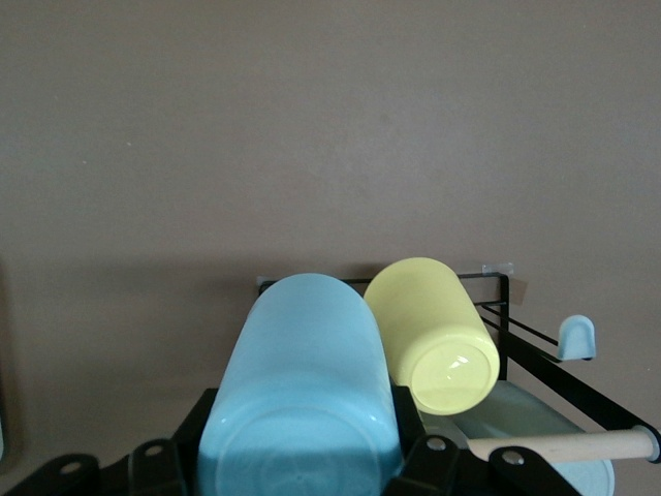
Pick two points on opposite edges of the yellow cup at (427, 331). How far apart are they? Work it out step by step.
Physical span ≈ 9.7 cm
Endpoints: (392, 265), (468, 408)
Span in pixels = sqrt((468 - 392)^2 + (408 - 265)^2) = 162 px
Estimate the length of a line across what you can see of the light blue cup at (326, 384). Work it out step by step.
Physical span ≈ 5.8 cm
Endpoints: (221, 384), (388, 384)
Span in pixels = 388 - 221 = 167 px
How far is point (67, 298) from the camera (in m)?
0.349
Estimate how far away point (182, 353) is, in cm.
36.4
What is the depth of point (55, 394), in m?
0.358
